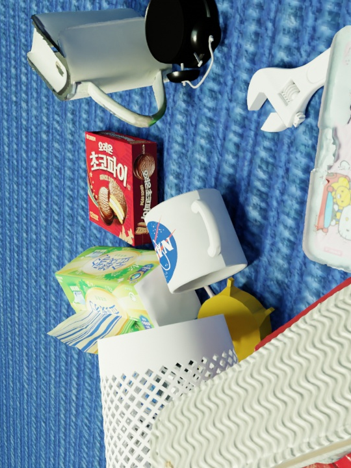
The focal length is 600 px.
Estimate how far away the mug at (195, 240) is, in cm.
65.4
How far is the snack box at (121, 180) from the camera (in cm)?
83.1
